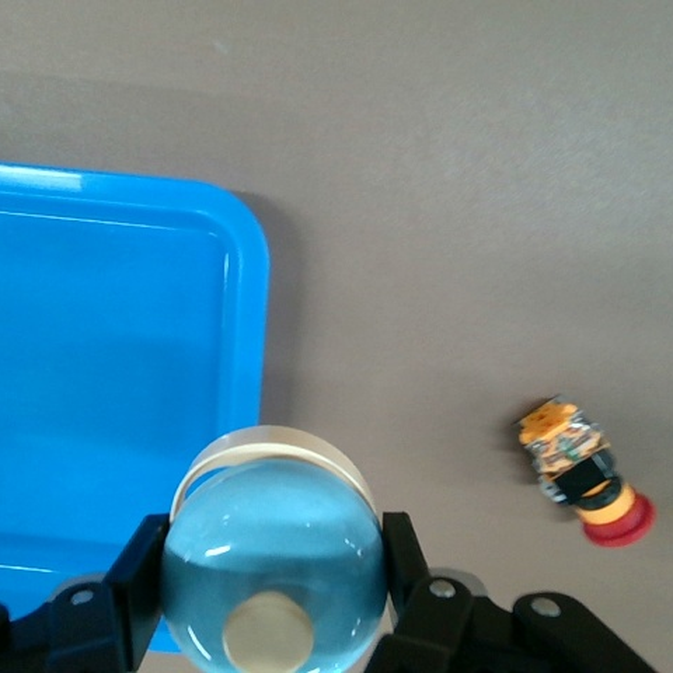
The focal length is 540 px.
Width-wise, the red-orange button comes in at 3.8 centimeters.
Depth-wise, of the bell and the red-orange button, the nearer is the bell.
The actual length of the red-orange button is close to 8.3 centimeters.
The real-world distance between the red-orange button @ (582, 470) and the bell @ (271, 560) is approximately 21.4 centimeters.
